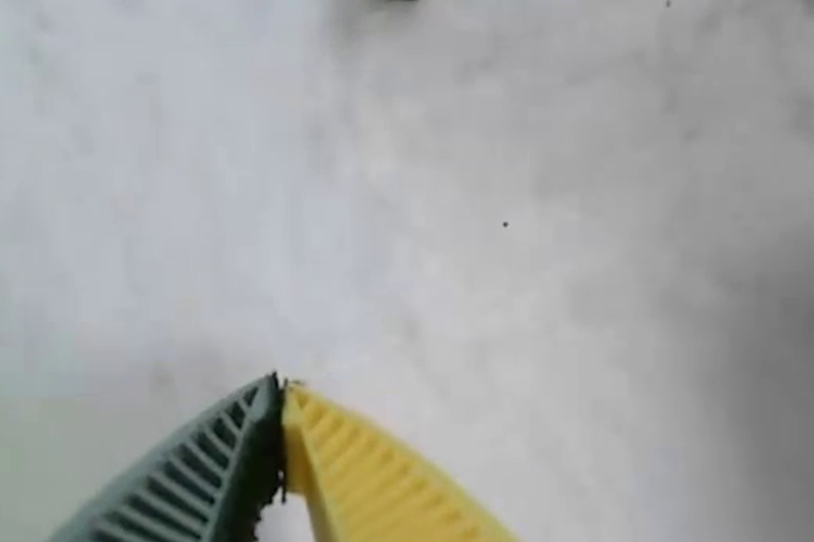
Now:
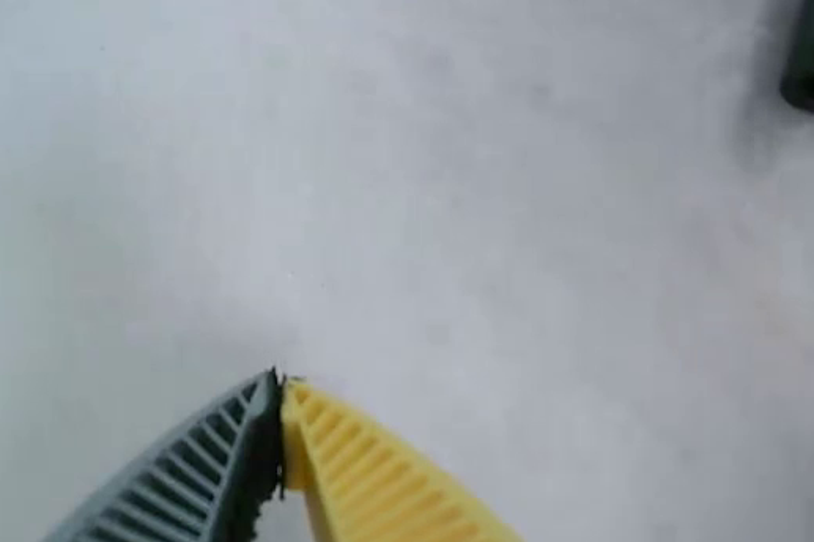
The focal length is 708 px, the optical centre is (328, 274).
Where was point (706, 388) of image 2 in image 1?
[326, 302]
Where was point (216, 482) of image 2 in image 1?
on the gripper
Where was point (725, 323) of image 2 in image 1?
[338, 238]
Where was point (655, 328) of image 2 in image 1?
[278, 252]
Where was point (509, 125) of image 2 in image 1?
[121, 58]
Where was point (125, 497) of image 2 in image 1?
on the gripper
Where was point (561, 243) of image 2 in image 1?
[184, 178]
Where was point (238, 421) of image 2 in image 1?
on the gripper
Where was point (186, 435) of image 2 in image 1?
on the gripper
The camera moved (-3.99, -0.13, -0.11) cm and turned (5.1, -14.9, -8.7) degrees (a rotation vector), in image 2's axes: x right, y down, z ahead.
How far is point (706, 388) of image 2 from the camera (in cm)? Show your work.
Match in image 1: (326, 302)
Lens distortion: small
Without the rotation = (326, 302) rotated by (-5.1, 14.9, 8.7) degrees = (505, 381)
Shift in x = 505 - 706 = -201 px
Pixels from centre = 505 - 328 = 177 px
Depth = (focal length * move right - pixels from centre * move ahead) / shift = (708 * (-3.99) - 177 * (-0.11)) / (-201) = (-2824.92 - (-19.47)) / (-201) = -2805.45 / (-201) = 14.0 cm
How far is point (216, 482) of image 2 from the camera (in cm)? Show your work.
Match in image 1: it moves with the camera, so can't triangulate
Depth by eye ~ 10.4 cm
